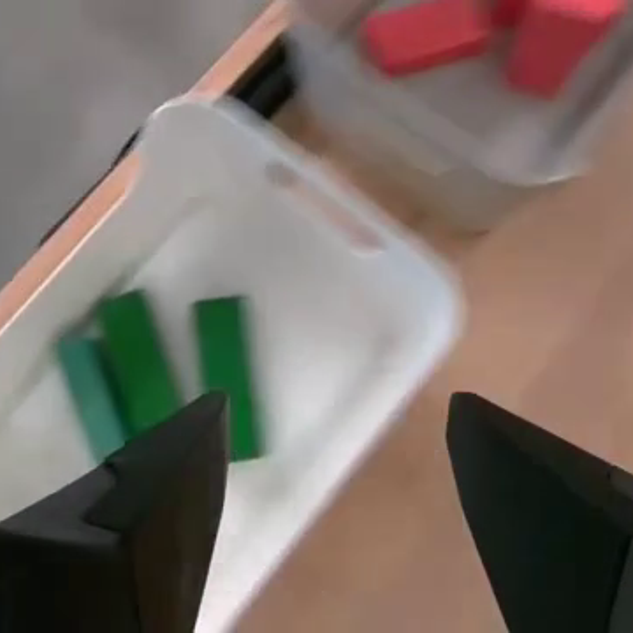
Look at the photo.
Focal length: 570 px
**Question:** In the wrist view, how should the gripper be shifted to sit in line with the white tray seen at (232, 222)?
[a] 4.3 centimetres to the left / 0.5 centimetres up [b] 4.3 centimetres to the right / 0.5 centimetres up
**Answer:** [a]

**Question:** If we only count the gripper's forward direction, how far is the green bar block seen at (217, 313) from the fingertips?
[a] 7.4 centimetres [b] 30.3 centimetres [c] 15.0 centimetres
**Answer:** [c]

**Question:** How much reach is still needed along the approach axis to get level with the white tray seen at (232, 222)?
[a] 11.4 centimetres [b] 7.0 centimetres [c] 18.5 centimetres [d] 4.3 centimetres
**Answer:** [c]

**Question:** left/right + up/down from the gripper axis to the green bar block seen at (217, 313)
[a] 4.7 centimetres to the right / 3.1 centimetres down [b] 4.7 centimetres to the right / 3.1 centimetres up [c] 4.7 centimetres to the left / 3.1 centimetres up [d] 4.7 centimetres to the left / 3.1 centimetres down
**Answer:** [d]

